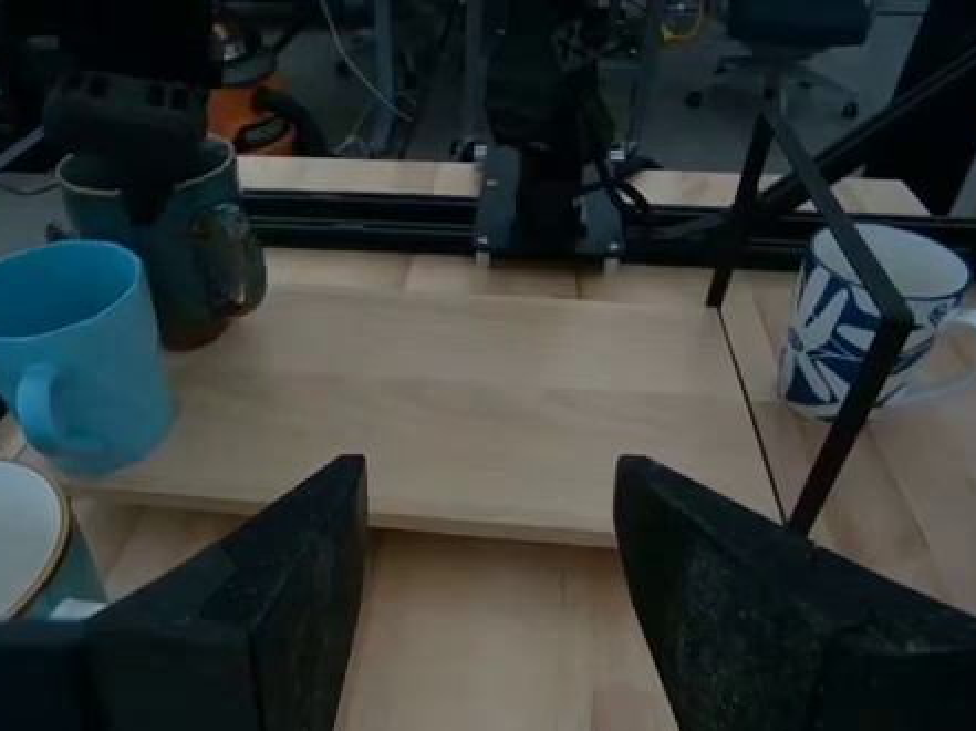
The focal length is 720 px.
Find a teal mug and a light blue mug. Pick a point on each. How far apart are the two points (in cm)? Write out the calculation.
Teal mug: at (200, 251), depth ≈ 38.9 cm
Light blue mug: at (52, 309), depth ≈ 37.3 cm
Gap across the image ≈ 8.0 cm
Depth gap = 38.9 − 37.3 = 1.6 cm
Distance = √(gap across the image² + depth gap²) = √(8.0² + 1.6²) = 8.2 cm
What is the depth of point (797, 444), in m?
0.444
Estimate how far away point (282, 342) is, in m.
0.464
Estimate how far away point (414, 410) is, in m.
0.412
